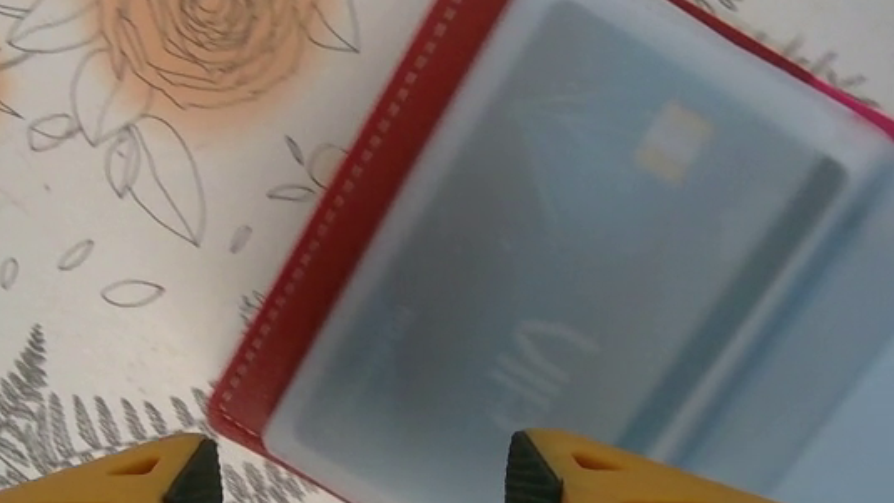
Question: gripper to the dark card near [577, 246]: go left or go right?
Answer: right

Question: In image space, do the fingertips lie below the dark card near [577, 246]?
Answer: yes

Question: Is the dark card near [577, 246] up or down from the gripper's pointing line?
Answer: up

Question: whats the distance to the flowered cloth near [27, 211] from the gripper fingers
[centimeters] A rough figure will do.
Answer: approximately 8 centimeters

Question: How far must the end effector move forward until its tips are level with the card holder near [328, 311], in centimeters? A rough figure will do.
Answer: approximately 3 centimeters

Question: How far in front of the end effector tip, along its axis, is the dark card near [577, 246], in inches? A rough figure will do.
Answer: approximately 1 inch

